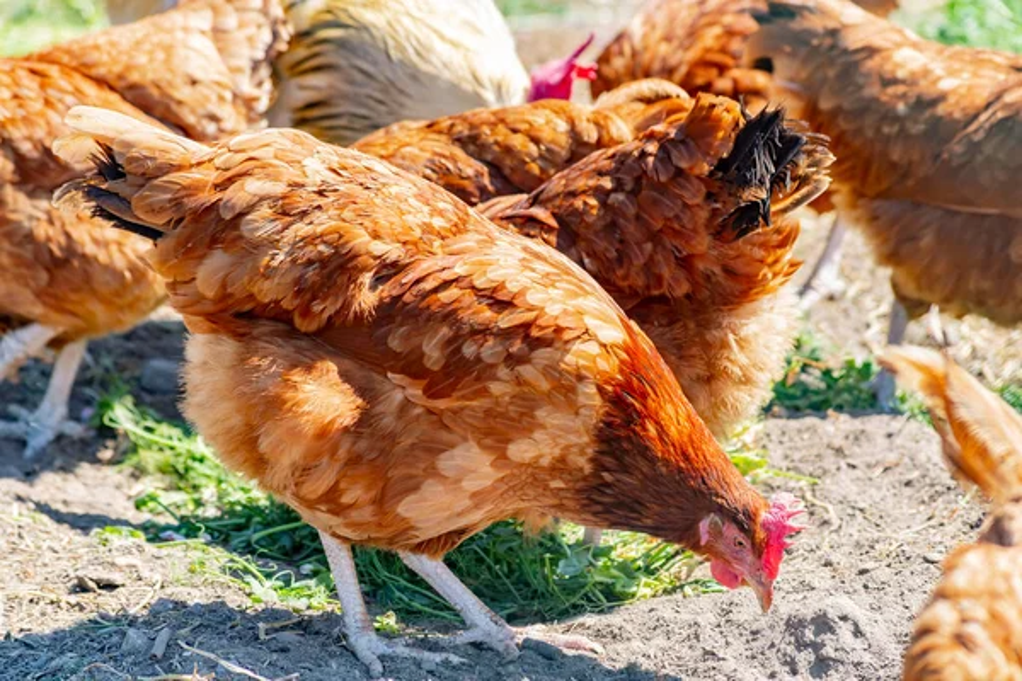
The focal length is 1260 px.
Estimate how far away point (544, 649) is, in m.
3.549
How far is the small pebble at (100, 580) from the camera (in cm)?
373.0
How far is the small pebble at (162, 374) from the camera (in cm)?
547.3
